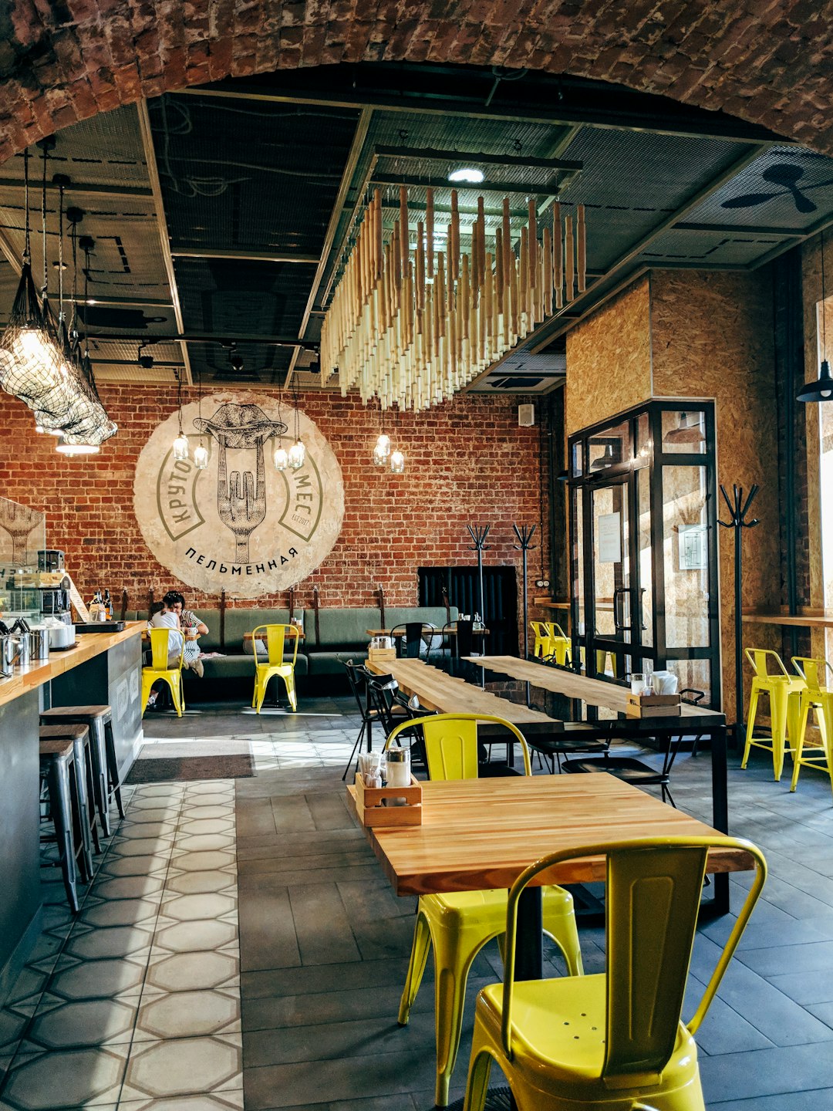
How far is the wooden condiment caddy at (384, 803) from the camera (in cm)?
234.4
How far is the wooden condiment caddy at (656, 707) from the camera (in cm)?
384.4
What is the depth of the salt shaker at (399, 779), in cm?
240.0
